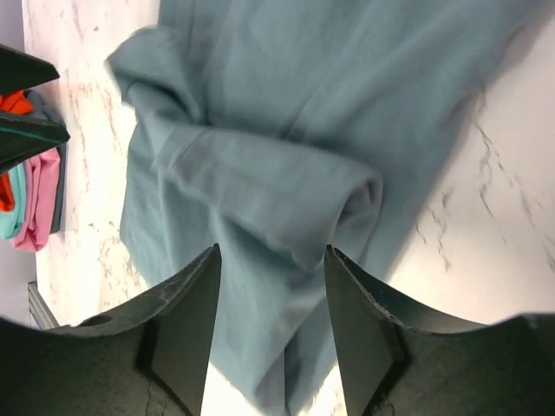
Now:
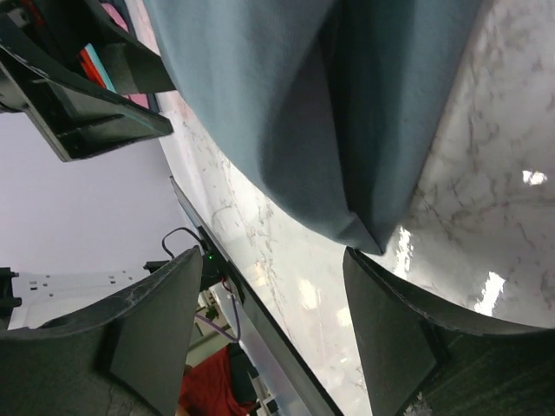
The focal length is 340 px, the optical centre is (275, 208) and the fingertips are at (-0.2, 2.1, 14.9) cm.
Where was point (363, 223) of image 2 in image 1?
[285, 405]
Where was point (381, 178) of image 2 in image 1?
[299, 385]
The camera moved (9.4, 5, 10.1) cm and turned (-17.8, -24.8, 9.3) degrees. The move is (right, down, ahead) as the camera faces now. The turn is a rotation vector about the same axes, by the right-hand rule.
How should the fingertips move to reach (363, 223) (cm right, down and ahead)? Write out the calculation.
Match in image 1: (285, 405)
Lens distortion: small
With the camera's turn undone = (285, 405) rotated by (17.8, 24.8, -9.3) degrees = (459, 280)
Disparity in x = 459 - 363 = 96 px
Pixels from centre = 459 - 275 = 184 px
Depth = (focal length * move right - pixels from centre * move ahead) / disparity = (340 * 9.4 - 184 * 10.1) / 96 = (3196 - 1858.4) / 96 = 1337.6 / 96 = 13.9 cm
Right of the camera = (x - centre x) * depth / focal length = (363 - 275) * 13.9 / 340 = 3.6 cm
Down from the camera = (y - centre y) * depth / focal length = (223 - 208) * 13.9 / 340 = 0.6 cm
From the fingertips = (right, down, depth) - fingertips = (3.6, 0.6, 13.9) - (-0.2, 2.1, 14.9) = (3.8, -1.5, -1.0) cm
Between the fingers? maybe
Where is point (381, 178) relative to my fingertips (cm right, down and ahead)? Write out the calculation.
Match in image 1: (299, 385)
Lens distortion: small
With the camera's turn undone = (299, 385) rotated by (17.8, 24.8, -9.3) degrees = (473, 262)
Disparity in x = 473 - 381 = 92 px
Pixels from centre = 473 - 275 = 198 px
Depth = (focal length * move right - pixels from centre * move ahead) / disparity = (340 * 9.4 - 198 * 10.1) / 92 = (3196 - 1999.8) / 92 = 1196.2 / 92 = 13.0 cm
Right of the camera = (x - centre x) * depth / focal length = (381 - 275) * 13.0 / 340 = 4.1 cm
Down from the camera = (y - centre y) * depth / focal length = (178 - 208) * 13.0 / 340 = -1.1 cm
From the fingertips = (right, down, depth) - fingertips = (4.1, -1.1, 13.0) - (-0.2, 2.1, 14.9) = (4.3, -3.2, -1.9) cm
Between the fingers? no
